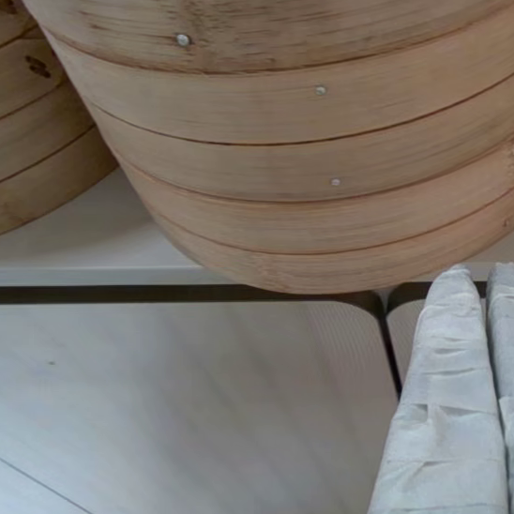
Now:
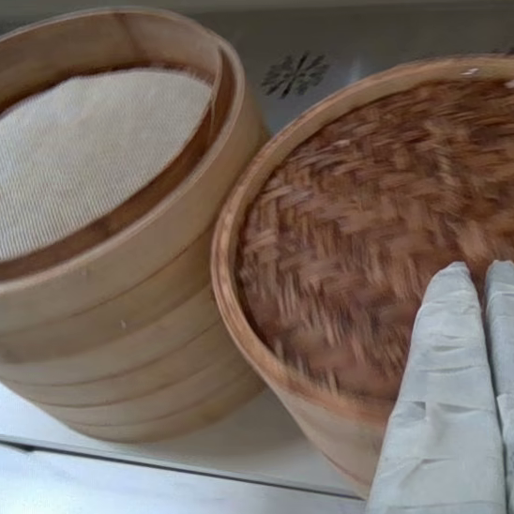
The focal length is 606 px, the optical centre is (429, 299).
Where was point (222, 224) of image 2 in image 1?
out of view
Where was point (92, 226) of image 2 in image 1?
out of view
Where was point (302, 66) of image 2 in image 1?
out of view
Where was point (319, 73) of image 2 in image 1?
out of view
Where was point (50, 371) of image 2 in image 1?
out of view
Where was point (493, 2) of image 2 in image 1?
out of view
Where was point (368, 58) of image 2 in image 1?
out of view
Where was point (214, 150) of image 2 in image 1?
out of view
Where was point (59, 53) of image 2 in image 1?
out of view
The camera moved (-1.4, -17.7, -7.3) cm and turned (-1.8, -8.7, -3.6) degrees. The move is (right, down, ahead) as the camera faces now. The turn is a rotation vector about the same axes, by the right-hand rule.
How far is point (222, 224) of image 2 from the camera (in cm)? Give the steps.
Same point in image 1: out of view, so can't triangulate
Depth ≈ 36.9 cm
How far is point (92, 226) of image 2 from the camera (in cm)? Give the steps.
Same point in image 1: out of view, so can't triangulate
Depth ≈ 33.8 cm
